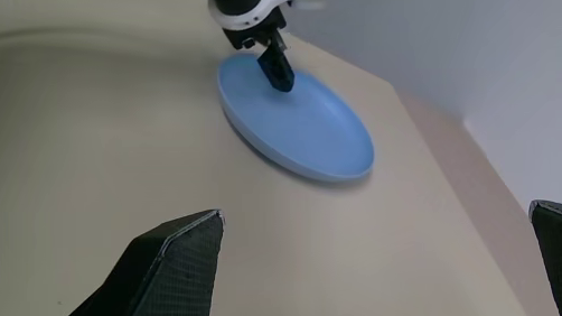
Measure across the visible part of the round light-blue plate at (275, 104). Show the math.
Physical size: about 18.8 cm
Edge pixels: (222, 62), (363, 175)
Size in pixels = sqrt((363 - 222)^2 + (175 - 62)^2) = 181 px
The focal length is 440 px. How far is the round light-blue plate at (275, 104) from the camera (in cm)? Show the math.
Distance = focal length * physical size / size in pixels = 440 * 18.8 / 181 = 45.7 cm
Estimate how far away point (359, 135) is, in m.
0.533
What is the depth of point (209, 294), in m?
0.095
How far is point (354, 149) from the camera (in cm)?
51.0
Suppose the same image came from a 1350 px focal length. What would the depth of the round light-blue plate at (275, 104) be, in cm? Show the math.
Distance = focal length * physical size / size in pixels = 1350 * 18.8 / 181 = 140.2 cm
